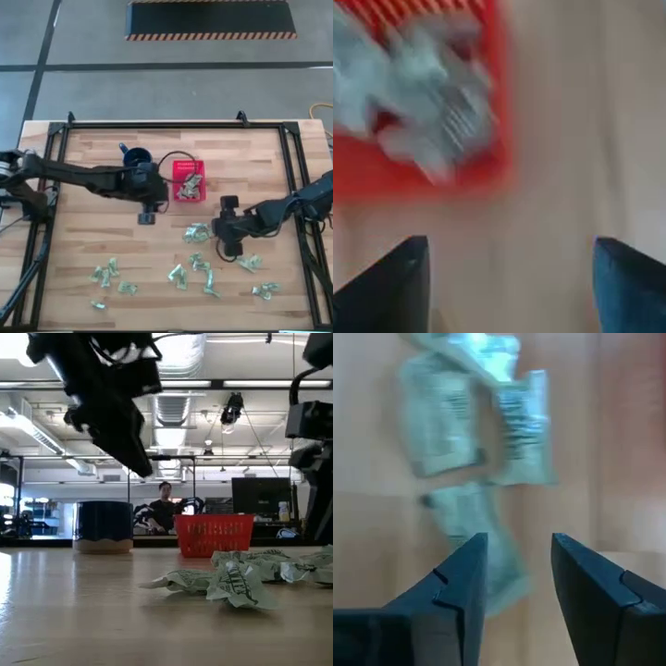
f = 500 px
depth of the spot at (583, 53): 23.1 cm
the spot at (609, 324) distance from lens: 9.7 cm
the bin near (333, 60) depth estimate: 22.7 cm
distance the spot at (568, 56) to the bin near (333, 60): 10.9 cm
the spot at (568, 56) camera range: 23.2 cm
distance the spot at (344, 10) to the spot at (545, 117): 10.9 cm
